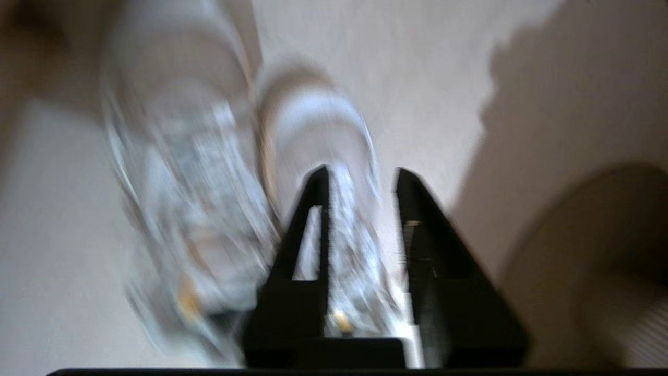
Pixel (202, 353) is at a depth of 12.5 inches.
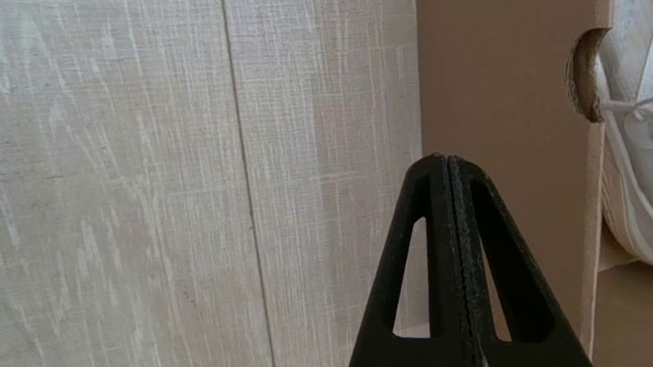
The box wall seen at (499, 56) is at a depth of 7.8 inches.
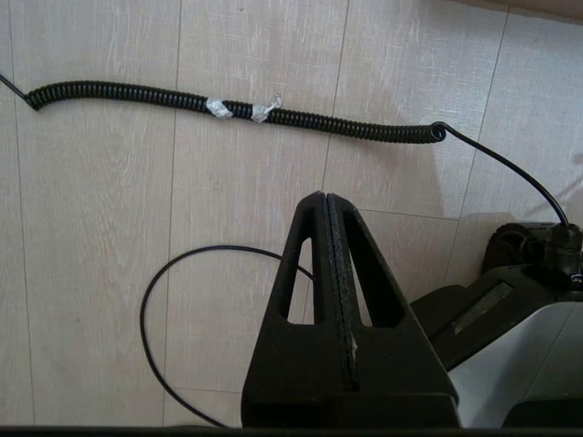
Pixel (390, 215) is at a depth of 21.0 inches.
